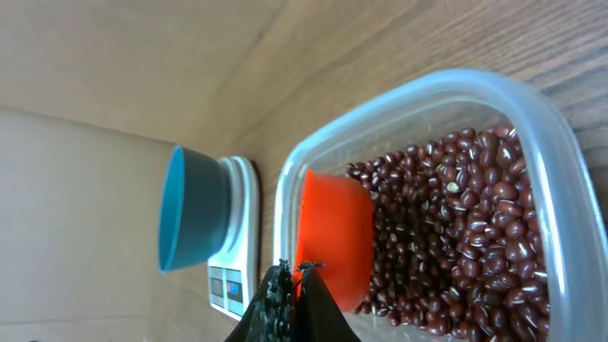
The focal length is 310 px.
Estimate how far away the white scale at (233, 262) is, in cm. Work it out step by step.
Actual span ≈ 21.4 cm
Edge pixels: (230, 315), (236, 156)
Span in the image = √((236 − 230)² + (315 − 156)²) = 159 px
Depth = focal length × actual span ÷ span in the image = 310 × 21.4 ÷ 159 = 41.7 cm
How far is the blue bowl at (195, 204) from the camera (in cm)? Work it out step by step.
Actual span ≈ 13.7 cm
Edge pixels: (186, 266), (202, 155)
Span in the image = √((202 − 186)² + (266 − 155)²) = 112 px
Depth = focal length × actual span ÷ span in the image = 310 × 13.7 ÷ 112 = 37.9 cm
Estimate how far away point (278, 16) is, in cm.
45.5
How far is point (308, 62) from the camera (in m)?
0.355
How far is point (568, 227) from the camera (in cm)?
7.7
